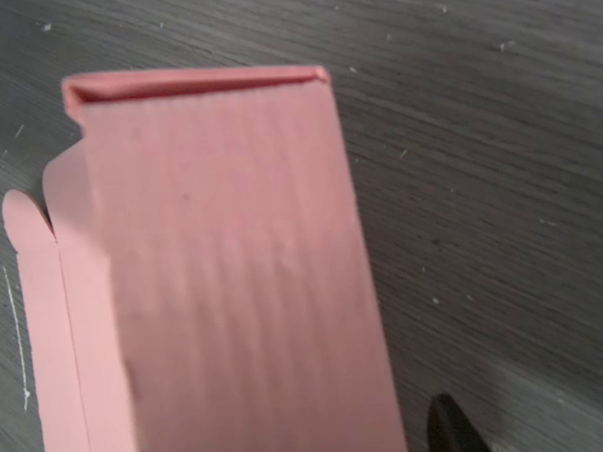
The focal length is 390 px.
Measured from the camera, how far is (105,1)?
201 mm

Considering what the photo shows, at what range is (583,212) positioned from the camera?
0.380ft

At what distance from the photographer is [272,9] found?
0.159m

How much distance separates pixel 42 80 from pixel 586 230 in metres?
0.269

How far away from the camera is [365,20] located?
5.60 inches

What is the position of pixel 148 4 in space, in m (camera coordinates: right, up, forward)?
(-0.073, 0.100, 0.189)

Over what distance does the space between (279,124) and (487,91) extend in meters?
0.094

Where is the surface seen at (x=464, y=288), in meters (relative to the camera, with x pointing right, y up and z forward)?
(0.058, -0.020, 0.135)

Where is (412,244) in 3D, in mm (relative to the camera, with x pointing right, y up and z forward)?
(41, -6, 142)

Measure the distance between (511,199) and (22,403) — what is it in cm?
28.2

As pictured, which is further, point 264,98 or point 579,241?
point 579,241

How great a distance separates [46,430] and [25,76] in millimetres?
186

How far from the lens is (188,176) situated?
60 mm

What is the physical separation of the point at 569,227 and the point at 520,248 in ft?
0.053

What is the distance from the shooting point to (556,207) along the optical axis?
0.391 feet

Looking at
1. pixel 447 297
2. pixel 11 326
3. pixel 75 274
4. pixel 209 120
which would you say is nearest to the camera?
pixel 209 120

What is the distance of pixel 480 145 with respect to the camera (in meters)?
0.128

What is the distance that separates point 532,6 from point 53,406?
291mm

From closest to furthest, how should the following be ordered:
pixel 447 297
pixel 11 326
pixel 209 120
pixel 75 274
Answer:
1. pixel 209 120
2. pixel 447 297
3. pixel 75 274
4. pixel 11 326

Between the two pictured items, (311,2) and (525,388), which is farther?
(311,2)

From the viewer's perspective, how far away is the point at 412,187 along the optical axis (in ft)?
0.459

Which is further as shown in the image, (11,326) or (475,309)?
(11,326)

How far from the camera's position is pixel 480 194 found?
12.9 centimetres
